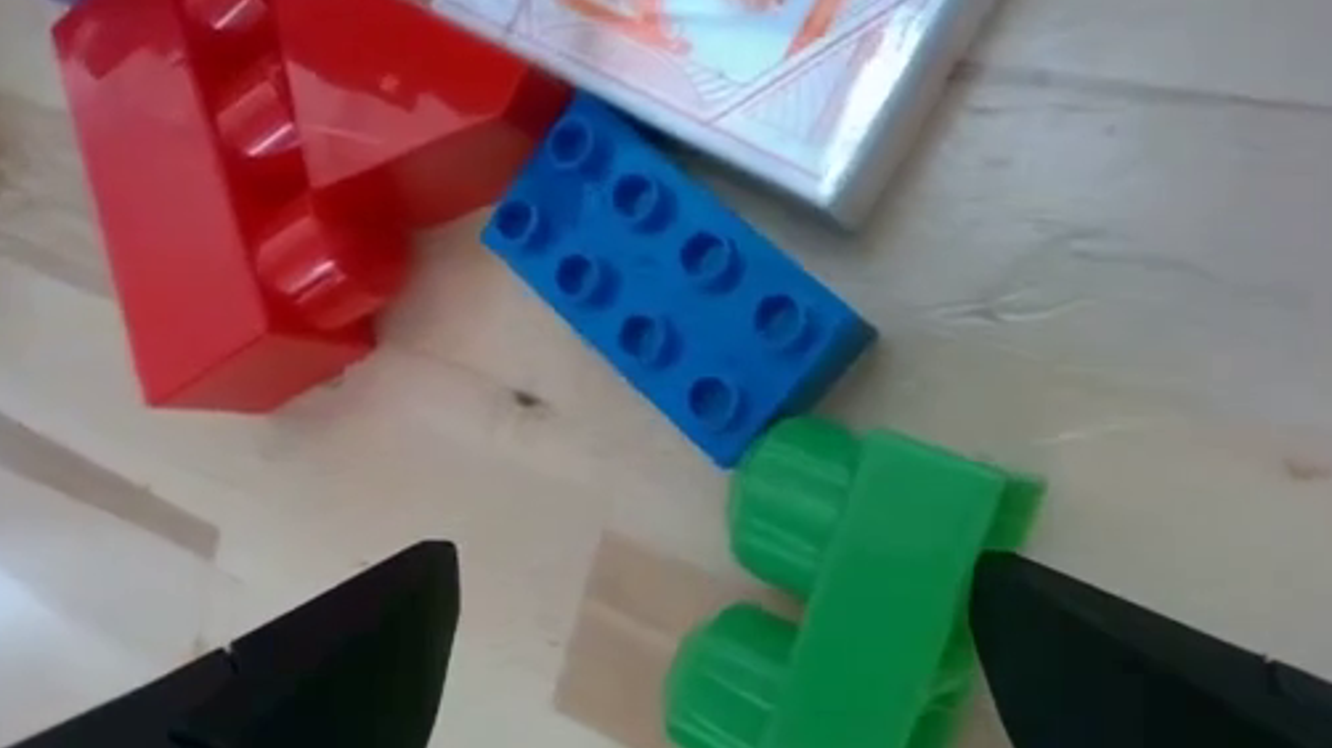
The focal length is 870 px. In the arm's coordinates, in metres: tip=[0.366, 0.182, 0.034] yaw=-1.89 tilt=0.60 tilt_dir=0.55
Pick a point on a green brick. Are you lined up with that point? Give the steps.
Green brick: at (858, 648)
Where the gripper would land if lowered straight down: (772, 563)
Gap right in the picture: about 0.014 m
Gap up in the picture: about -0.010 m
Picture right, in the arm's axes = (cos(yaw), sin(yaw)) = (cos(-1.89), sin(-1.89)) = (-0.314, -0.949)
Picture up, in the arm's axes = (-sin(yaw), cos(yaw)) = (0.949, -0.314)
Move = gap right * picture right + gap up * picture up = 0.014 * (-0.314, -0.949) + (-0.010) * (0.949, -0.314) = (-0.014, -0.010) m
Goal = tip + move = (0.366, 0.182) + (-0.014, -0.010) = (0.352, 0.172) m
Distance to move = sqrt((-0.014)^2 + (-0.010)^2) = 0.017 m
Lined up (within 0.02 m)? 0.017 < 0.02, so yes
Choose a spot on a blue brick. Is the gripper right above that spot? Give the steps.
Blue brick: at (675, 271)
Where the gripper would land if lowered straight down: (772, 563)
Gap right in the picture: about -0.017 m
Gap up in the picture: about 0.045 m
Picture right, in the arm's axes = (cos(yaw), sin(yaw)) = (cos(-1.89), sin(-1.89)) = (-0.314, -0.949)
Picture up, in the arm's axes = (-sin(yaw), cos(yaw)) = (0.949, -0.314)
Move = gap right * picture right + gap up * picture up = -0.017 * (-0.314, -0.949) + 0.045 * (0.949, -0.314) = (0.048, 0.002) m
Goal = tip + move = (0.366, 0.182) + (0.048, 0.002) = (0.414, 0.184) m
Distance to move = sqrt(0.048^2 + 0.002^2) = 0.048 m
Lined up (within 0.02 m)? 0.048 >= 0.02, so no
